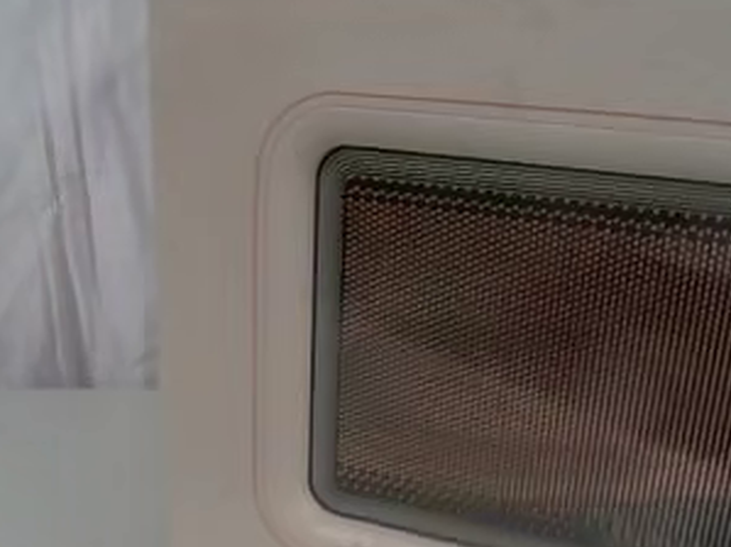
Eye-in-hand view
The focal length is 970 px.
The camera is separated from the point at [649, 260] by 29.7 centimetres.
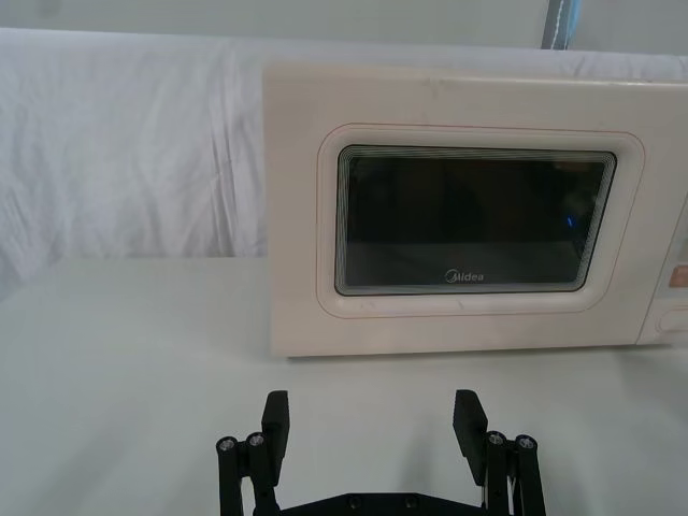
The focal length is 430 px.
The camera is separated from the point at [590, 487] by 28.5 centimetres.
